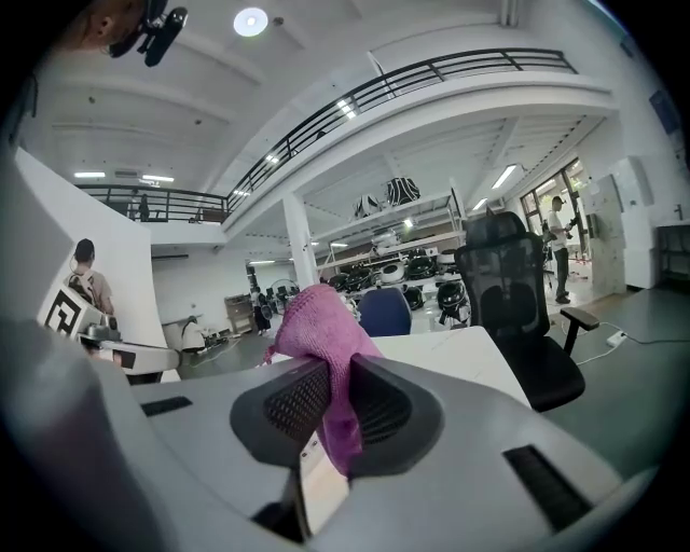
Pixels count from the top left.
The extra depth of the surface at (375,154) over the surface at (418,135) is 0.33 m.
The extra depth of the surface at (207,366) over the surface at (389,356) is 1.70 m.
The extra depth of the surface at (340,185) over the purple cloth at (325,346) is 2.77 m.
